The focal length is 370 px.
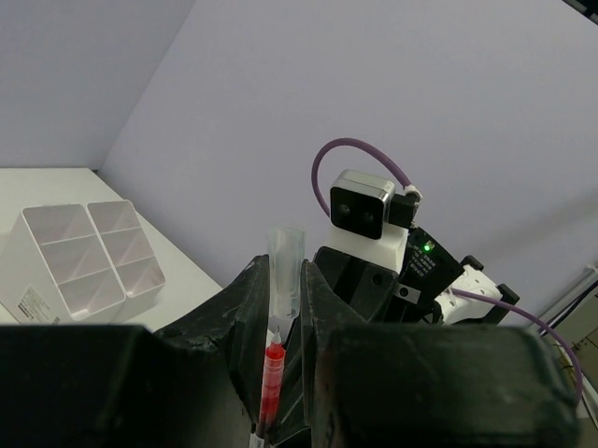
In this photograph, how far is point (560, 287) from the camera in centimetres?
71.8

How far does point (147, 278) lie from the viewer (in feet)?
2.086

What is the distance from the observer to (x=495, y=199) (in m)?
0.720

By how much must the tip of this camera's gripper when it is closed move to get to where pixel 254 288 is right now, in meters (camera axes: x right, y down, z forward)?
(-0.007, 0.001, -0.041)

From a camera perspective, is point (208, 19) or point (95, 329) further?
point (208, 19)

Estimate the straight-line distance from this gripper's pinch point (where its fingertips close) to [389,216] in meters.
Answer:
0.135

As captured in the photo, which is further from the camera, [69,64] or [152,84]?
[152,84]

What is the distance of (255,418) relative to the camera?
10.4 cm

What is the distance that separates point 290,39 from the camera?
771mm

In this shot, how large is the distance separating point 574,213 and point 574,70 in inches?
10.22

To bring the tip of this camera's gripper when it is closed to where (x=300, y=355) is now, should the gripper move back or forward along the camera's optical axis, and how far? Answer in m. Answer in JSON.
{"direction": "forward", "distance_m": 0.061}

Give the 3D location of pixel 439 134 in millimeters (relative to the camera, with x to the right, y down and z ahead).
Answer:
(280, -185, 728)

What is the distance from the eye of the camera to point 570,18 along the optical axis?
25.33 inches

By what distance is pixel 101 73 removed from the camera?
736mm

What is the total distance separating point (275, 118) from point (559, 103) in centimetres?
54.9

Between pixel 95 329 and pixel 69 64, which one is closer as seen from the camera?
pixel 95 329

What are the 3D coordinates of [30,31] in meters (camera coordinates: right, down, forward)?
(-0.422, -0.308, 0.571)

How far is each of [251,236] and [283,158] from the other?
0.197m

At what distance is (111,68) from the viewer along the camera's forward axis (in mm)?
750

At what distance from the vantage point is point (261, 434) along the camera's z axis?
17.9cm

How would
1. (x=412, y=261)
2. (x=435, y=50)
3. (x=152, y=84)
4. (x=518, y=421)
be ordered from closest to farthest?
(x=518, y=421)
(x=412, y=261)
(x=435, y=50)
(x=152, y=84)

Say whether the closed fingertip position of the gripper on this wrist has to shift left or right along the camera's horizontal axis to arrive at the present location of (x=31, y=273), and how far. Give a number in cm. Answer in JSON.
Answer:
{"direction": "left", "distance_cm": 33.3}

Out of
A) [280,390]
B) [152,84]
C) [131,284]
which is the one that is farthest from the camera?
[152,84]

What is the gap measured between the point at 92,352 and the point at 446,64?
806 mm

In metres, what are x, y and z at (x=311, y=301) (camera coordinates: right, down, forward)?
(0.003, 0.020, 0.096)

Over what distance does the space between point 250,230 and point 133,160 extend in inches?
13.84

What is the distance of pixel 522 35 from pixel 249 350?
81.1 centimetres
